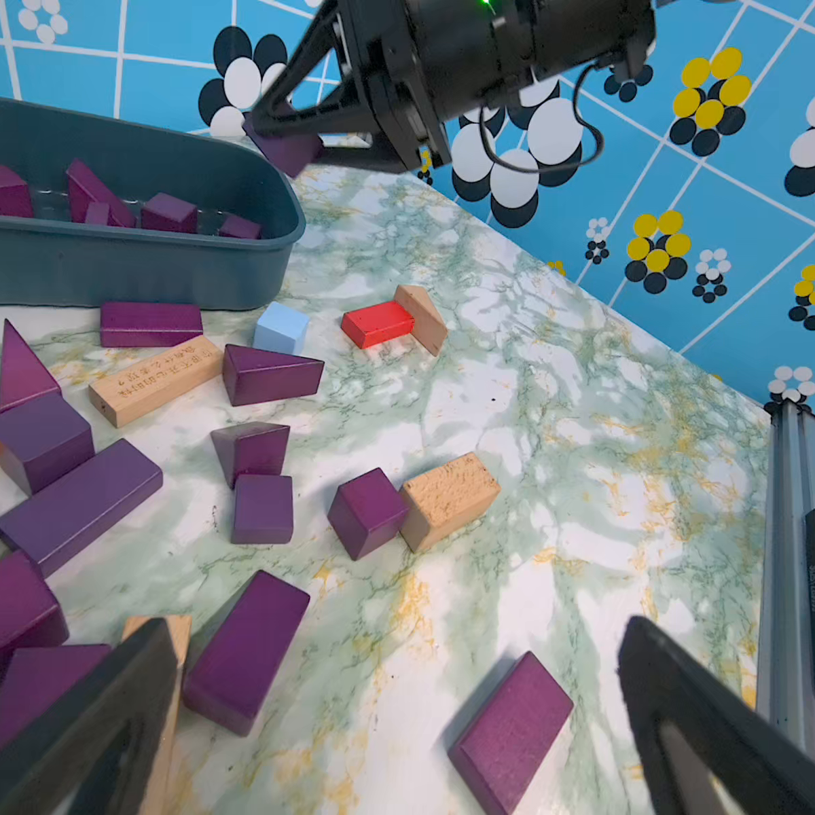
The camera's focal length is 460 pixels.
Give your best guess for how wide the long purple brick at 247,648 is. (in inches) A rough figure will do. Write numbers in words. one inch
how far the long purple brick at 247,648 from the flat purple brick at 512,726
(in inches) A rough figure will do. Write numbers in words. five inches
